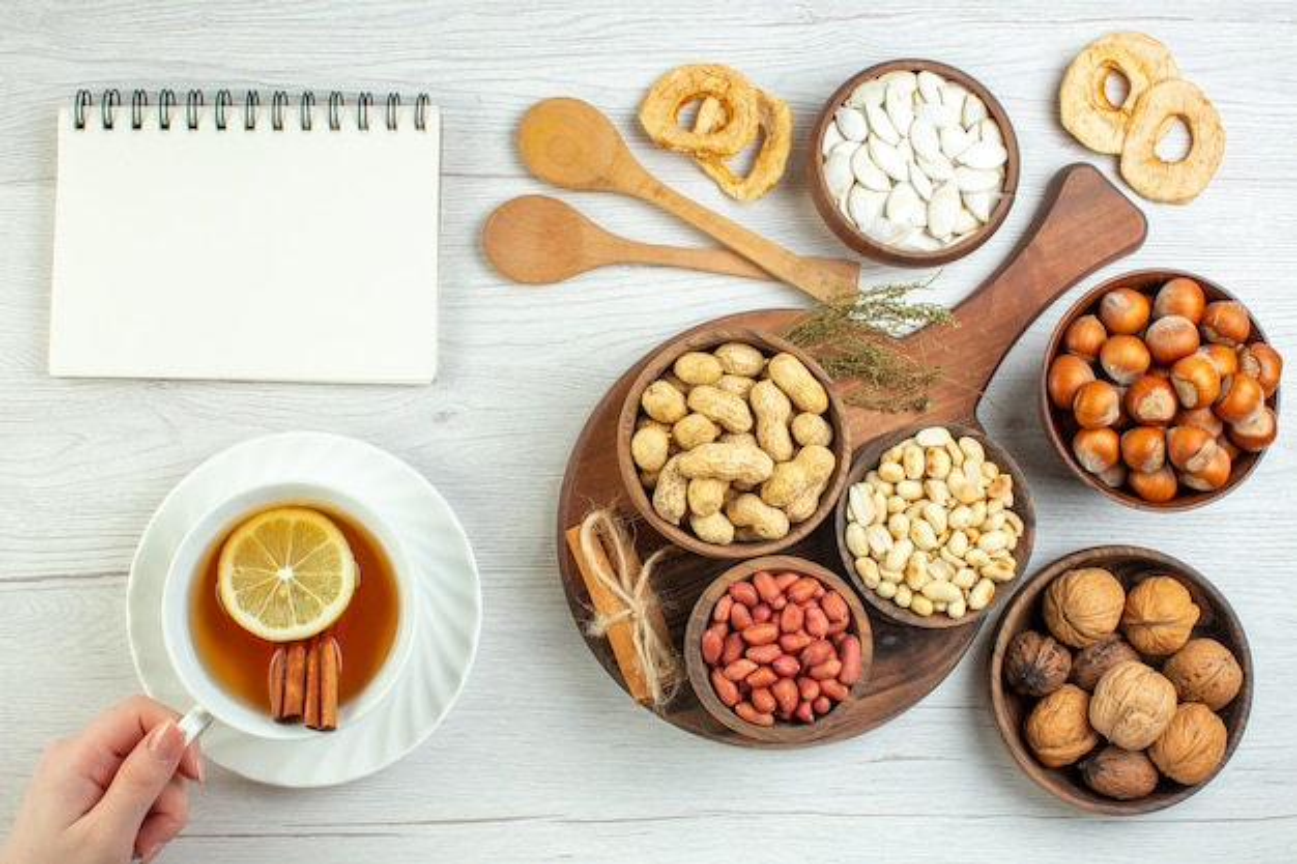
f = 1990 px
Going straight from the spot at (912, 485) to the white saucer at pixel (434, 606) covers 21 cm.
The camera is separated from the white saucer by 86 cm.
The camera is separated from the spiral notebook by 90 cm.
